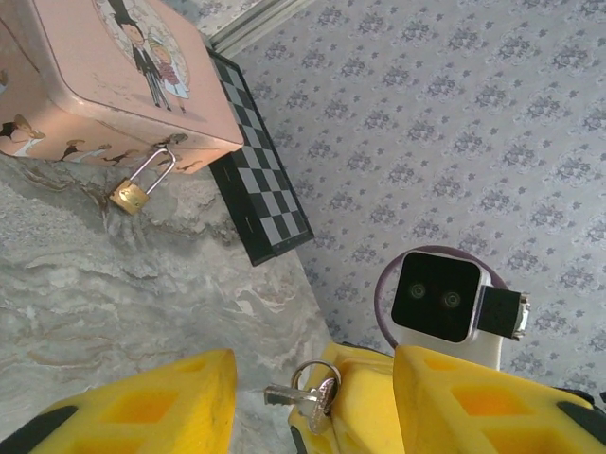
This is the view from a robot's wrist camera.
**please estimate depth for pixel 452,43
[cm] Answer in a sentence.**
From where the picture was taken, pixel 452,43 is about 66.7 centimeters away.

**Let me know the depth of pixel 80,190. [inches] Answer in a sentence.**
The distance between the lens and pixel 80,190 is 12.8 inches.

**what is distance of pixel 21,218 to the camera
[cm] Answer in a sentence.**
Looking through the camera, pixel 21,218 is about 27.1 centimeters away.

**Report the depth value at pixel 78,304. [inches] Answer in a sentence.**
The estimated depth of pixel 78,304 from the camera is 11.2 inches.

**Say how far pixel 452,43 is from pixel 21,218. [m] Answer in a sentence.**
The vector from pixel 452,43 to pixel 21,218 has a length of 0.698 meters.

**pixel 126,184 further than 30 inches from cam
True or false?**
False

